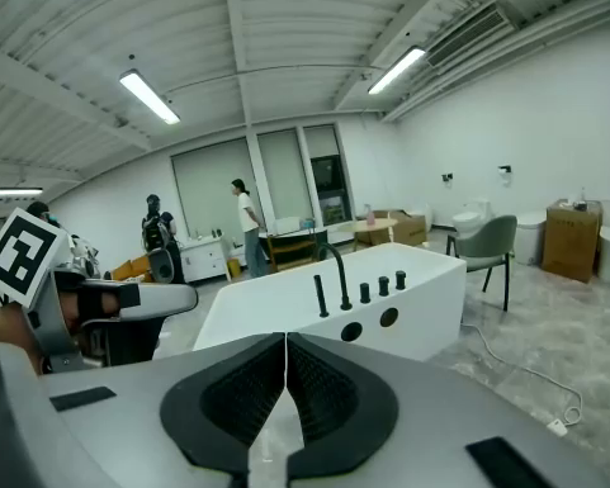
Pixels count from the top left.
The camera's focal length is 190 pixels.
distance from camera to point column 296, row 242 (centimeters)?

Close to 294.7 cm.

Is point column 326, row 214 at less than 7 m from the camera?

Yes.

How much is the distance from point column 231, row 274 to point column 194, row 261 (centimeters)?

~67.7 cm

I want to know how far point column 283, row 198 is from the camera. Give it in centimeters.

367.0 cm from the camera.

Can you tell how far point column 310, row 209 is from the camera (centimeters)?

Approximately 383.7 cm.

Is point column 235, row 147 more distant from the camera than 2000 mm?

Yes.

